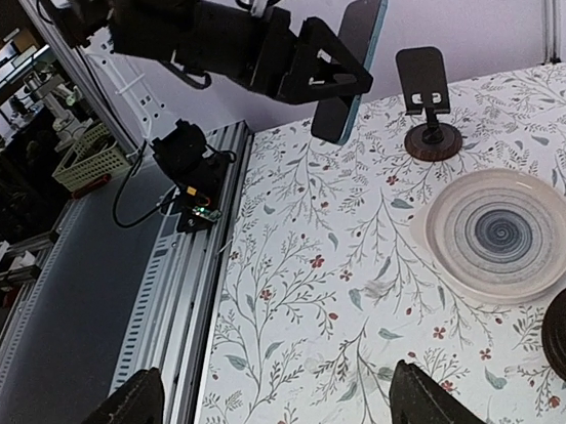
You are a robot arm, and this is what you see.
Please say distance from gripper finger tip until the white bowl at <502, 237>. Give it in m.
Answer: 0.358
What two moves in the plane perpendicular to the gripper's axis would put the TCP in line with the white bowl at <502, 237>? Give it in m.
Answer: 0.263 right, then 0.085 down
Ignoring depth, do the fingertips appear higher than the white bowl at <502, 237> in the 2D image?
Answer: no
